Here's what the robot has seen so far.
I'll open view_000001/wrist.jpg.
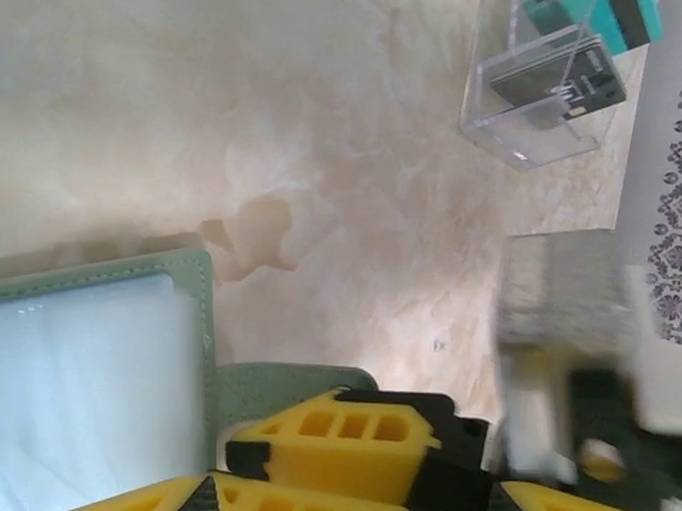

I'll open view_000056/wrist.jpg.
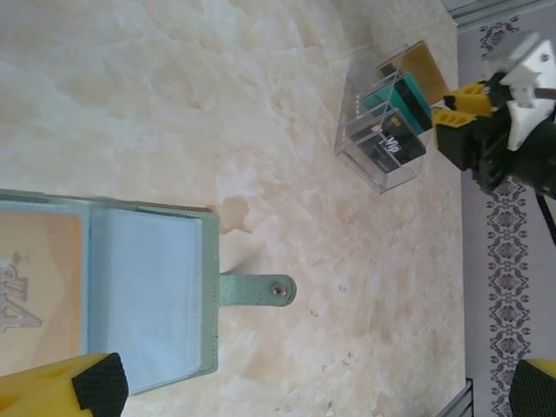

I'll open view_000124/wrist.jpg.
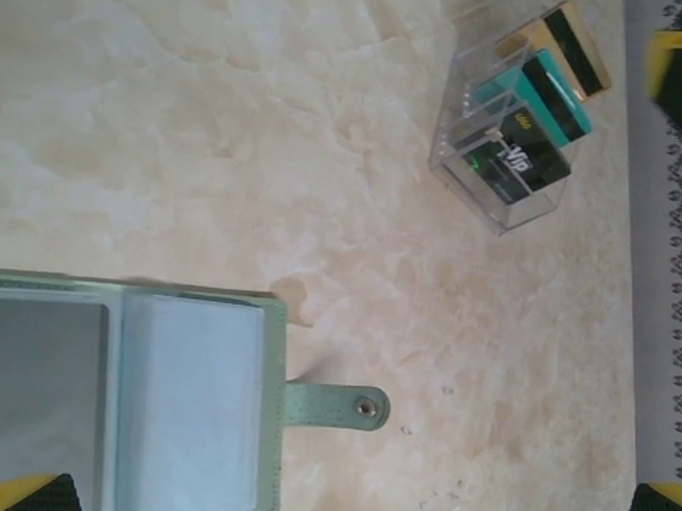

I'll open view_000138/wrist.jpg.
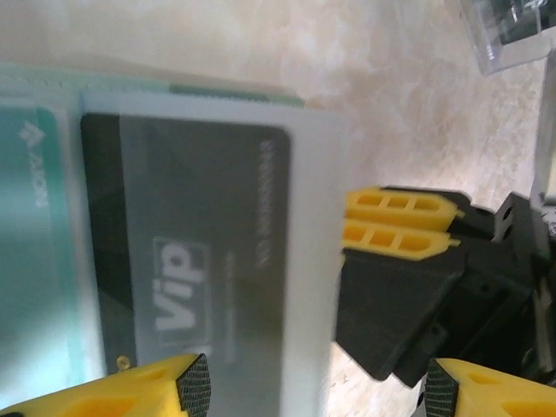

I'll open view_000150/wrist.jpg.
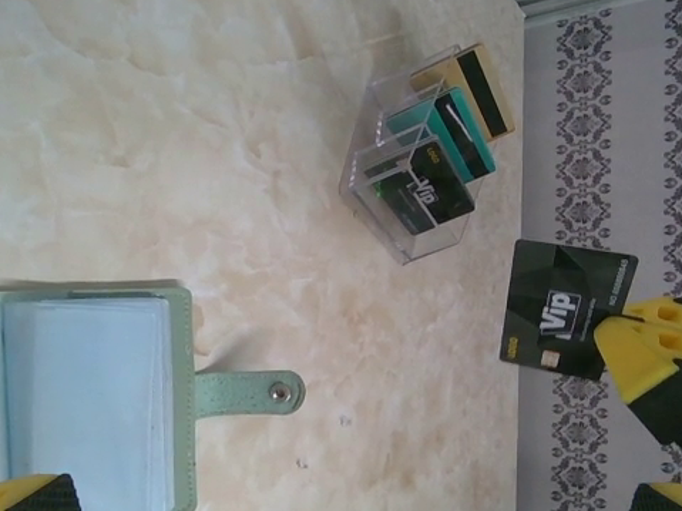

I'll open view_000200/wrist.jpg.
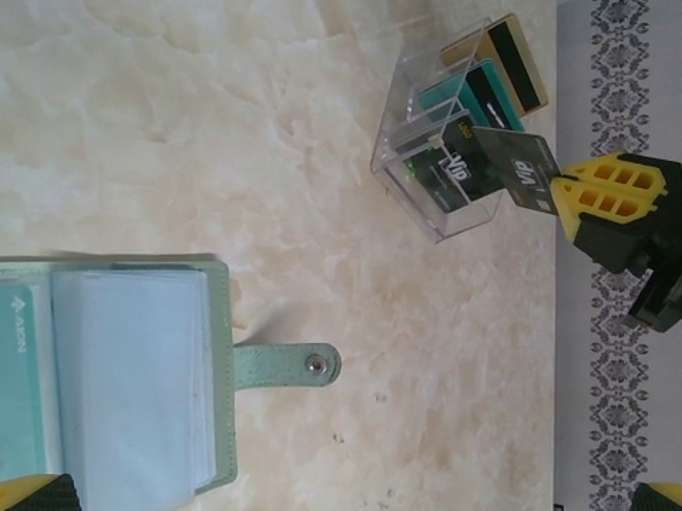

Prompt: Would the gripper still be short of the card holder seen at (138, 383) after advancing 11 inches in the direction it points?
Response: Nope.

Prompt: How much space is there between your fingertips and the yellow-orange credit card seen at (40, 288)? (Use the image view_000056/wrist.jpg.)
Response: Approximately 5.9 inches.

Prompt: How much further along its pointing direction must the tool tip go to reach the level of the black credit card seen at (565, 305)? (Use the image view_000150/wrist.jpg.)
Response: Approximately 7.0 inches.

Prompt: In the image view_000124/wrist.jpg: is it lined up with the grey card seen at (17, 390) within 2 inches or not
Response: Nope.

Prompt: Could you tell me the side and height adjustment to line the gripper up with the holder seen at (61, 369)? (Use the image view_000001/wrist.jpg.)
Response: 2.6 inches to the left, 0.1 inches up.

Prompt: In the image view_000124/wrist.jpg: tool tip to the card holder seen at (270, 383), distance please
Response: Approximately 7.0 inches.

